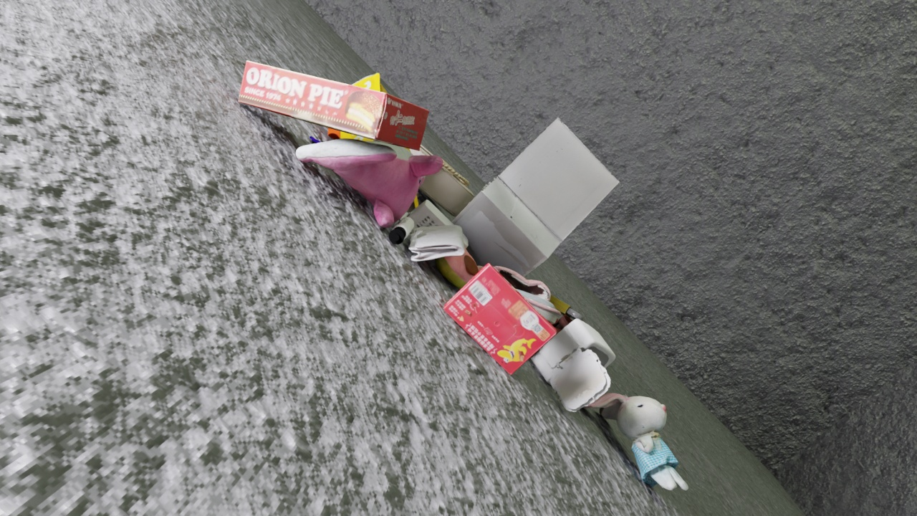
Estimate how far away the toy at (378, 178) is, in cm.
97.0
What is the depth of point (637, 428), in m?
1.006
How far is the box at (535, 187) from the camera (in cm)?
117.8
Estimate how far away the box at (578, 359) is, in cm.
102.7
